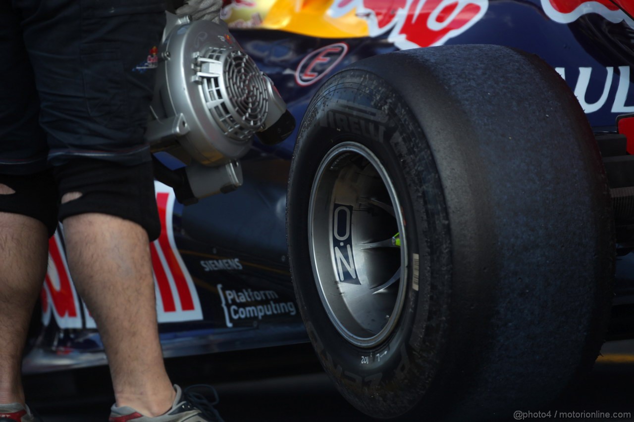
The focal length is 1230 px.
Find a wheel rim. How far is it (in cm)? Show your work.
Location: (357, 245)
Opposite edges: (346, 142), (369, 347)
Size in pixels = sqrt((369 - 346)^2 + (347 - 142)^2) = 206 px
Physical size: about 37.9 cm
Distance = focal length * physical size / size in pixels = 1230 * 37.9 / 206 = 226.3 cm
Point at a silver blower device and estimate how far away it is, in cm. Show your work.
Location: (210, 109)
Opposite edges: (205, 22), (214, 192)
Size in pixels = sqrt((214 - 205)^2 + (192 - 22)^2) = 170 px
Physical size: about 30.8 cm
Distance = focal length * physical size / size in pixels = 1230 * 30.8 / 170 = 222.8 cm
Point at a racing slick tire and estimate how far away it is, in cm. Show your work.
Location: (451, 232)
Opposite edges: (431, 47), (469, 420)
Size in pixels = sqrt((469 - 431)^2 + (420 - 47)^2) = 375 px
Physical size: about 59.5 cm
Distance = focal length * physical size / size in pixels = 1230 * 59.5 / 375 = 195.2 cm
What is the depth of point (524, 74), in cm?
201.2
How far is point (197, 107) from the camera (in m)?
2.17
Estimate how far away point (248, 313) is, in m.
2.62
